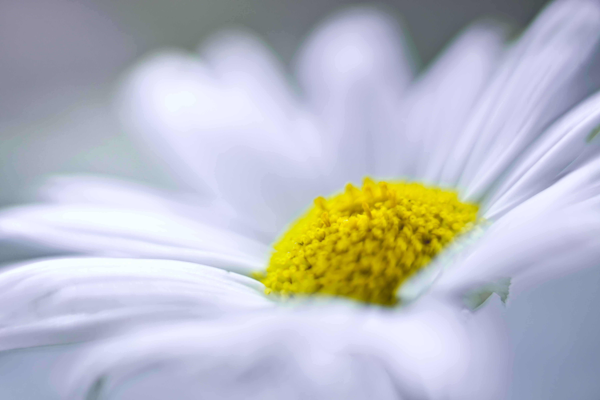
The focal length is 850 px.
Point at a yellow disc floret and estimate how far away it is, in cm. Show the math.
Pixel: (365, 241)
Opposite edges: (257, 277), (475, 205)
Size in pixels = sqrt((475 - 257)^2 + (277 - 205)^2) = 230 px
True size: about 1.3 cm
Distance = focal length * true size / size in pixels = 850 * 1.3 / 230 = 4.8 cm
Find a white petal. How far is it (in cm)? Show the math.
Pixel: (143, 200)
Opposite edges: (45, 182), (269, 238)
Size in pixels = sqrt((269 - 45)^2 + (238 - 182)^2) = 231 px
True size: about 1.7 cm
Distance = focal length * true size / size in pixels = 850 * 1.7 / 231 = 6.3 cm
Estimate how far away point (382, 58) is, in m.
0.073
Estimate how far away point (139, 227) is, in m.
0.056
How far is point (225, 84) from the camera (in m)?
0.073
